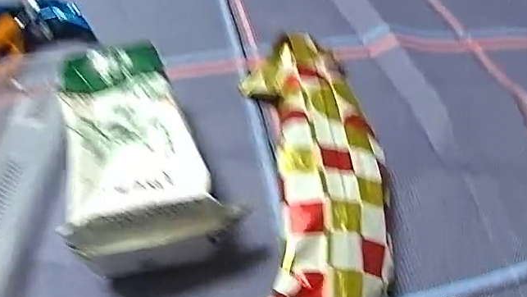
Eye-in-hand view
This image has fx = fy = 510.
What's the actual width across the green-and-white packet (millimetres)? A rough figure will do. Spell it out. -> fifty-five millimetres
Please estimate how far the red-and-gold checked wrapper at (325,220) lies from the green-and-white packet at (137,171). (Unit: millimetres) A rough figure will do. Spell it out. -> seventy millimetres
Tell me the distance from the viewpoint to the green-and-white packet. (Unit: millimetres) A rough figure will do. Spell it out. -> one hundred eighty-four millimetres
